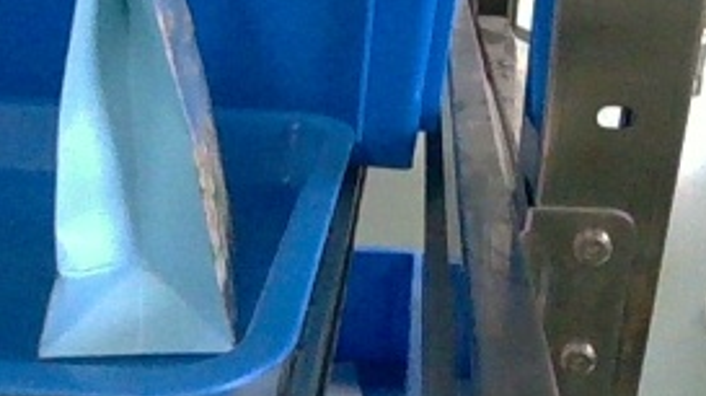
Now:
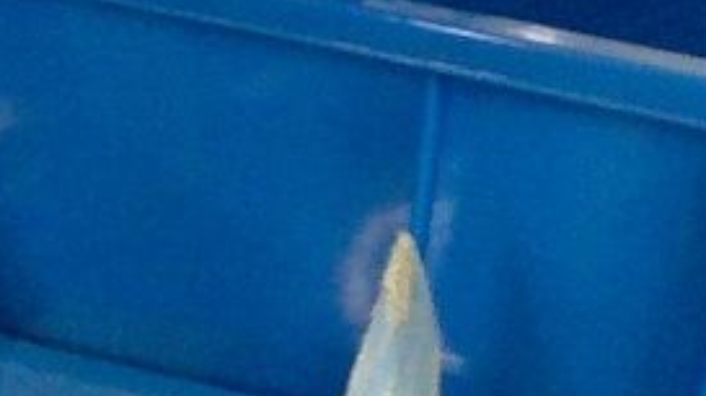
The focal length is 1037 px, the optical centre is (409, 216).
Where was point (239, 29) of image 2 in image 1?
out of view
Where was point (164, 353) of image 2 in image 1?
out of view
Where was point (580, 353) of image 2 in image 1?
[279, 19]
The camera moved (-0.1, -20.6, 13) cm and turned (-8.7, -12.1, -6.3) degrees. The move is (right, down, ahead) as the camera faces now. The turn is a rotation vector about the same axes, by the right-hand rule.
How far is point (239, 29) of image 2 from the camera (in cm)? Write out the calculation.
In image 1: out of view, so can't triangulate
Estimated depth ≈ 29.8 cm
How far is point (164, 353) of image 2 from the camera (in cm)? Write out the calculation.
In image 1: out of view, so can't triangulate
Estimated depth ≈ 37.3 cm
